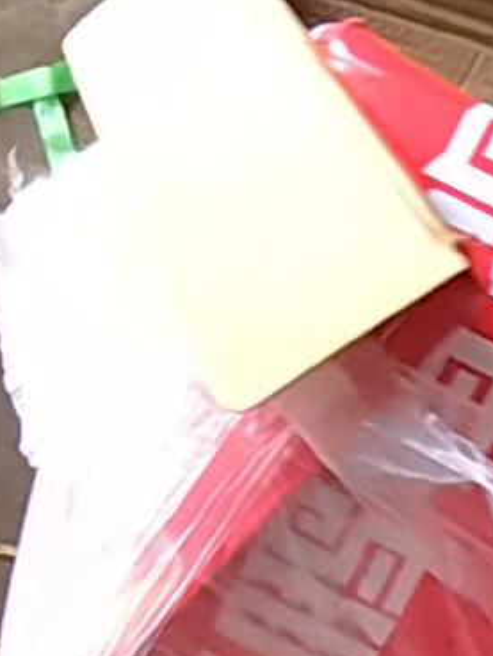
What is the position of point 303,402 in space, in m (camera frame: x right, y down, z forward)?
(0.018, 0.023, 0.351)

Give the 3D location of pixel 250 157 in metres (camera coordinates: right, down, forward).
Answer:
(0.001, -0.059, 0.374)

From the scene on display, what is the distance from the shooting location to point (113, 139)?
1.414 feet

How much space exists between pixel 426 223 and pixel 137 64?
0.174 metres

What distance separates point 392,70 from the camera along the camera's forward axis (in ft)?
1.238

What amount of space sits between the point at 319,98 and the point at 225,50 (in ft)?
0.167

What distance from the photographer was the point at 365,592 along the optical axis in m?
0.395

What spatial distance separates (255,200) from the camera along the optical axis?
1.205ft

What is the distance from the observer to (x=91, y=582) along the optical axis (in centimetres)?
40.8

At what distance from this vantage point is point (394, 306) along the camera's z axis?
1.066 feet

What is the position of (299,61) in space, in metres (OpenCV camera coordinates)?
(0.019, -0.095, 0.383)

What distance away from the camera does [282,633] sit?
0.408 meters

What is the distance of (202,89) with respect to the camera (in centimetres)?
40.0

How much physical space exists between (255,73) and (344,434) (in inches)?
5.20

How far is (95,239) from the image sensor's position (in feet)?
1.277
